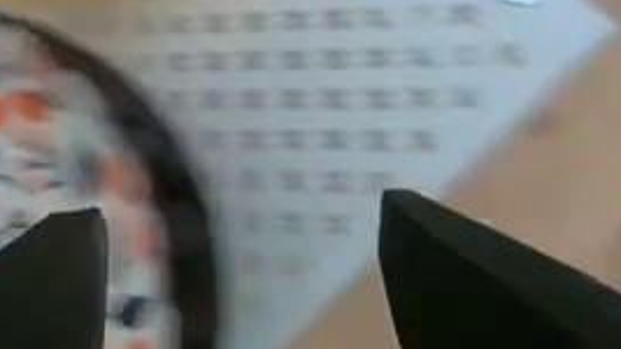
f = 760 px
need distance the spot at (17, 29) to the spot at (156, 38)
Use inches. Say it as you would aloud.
three inches
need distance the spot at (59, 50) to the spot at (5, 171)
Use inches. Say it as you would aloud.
two inches
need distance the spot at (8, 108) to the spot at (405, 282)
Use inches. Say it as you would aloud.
four inches
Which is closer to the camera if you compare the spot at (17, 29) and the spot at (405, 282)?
the spot at (405, 282)
